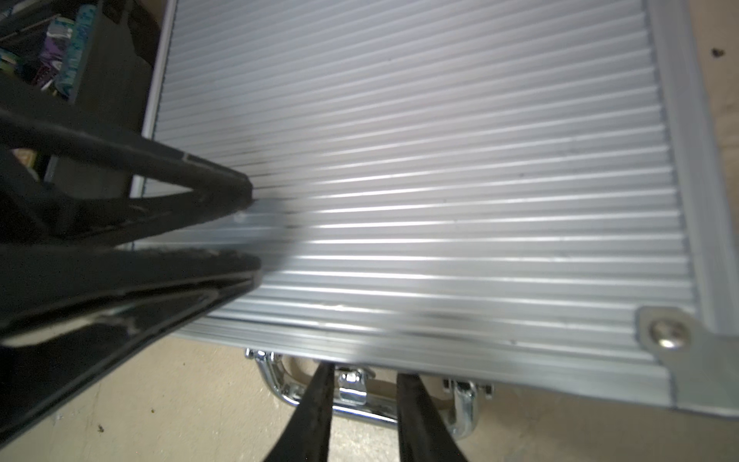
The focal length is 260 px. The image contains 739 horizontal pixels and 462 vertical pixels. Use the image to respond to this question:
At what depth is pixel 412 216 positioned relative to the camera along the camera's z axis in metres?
0.088

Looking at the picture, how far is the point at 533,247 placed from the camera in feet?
0.247

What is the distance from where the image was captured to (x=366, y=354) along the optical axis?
85 millimetres

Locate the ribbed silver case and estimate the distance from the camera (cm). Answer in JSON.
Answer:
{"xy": [440, 160], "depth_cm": 8.9}

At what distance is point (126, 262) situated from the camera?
6.6cm

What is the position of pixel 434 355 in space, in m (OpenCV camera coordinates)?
(0.021, 0.036, 0.078)

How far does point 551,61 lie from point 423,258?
0.235ft

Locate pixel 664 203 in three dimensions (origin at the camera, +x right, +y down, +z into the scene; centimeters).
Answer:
(7.9, -0.6, 6.8)

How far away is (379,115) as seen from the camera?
99mm

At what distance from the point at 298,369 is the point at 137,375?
13.5 centimetres

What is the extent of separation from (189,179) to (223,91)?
0.204 feet

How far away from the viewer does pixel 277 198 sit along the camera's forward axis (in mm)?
107

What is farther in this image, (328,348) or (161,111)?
(161,111)

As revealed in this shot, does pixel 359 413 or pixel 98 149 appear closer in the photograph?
pixel 98 149

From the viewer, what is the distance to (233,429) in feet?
0.521

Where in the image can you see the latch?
(352, 385)

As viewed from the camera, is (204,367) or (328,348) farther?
(204,367)

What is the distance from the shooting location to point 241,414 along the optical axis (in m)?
0.159

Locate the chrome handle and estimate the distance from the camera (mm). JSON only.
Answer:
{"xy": [275, 383], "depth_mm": 154}

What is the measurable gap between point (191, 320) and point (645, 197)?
0.139 metres
